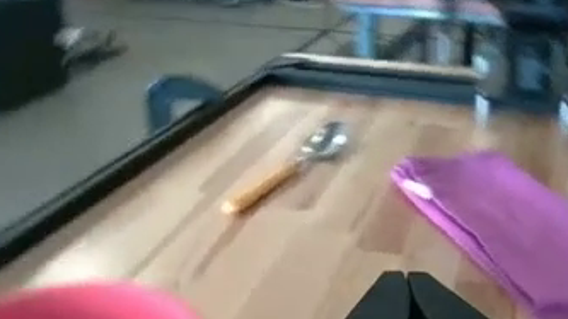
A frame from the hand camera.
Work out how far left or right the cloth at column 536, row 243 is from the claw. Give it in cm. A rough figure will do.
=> right by 12
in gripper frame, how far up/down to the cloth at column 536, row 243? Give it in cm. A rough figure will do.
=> down by 12
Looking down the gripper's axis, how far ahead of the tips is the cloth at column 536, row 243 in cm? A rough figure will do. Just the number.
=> 30
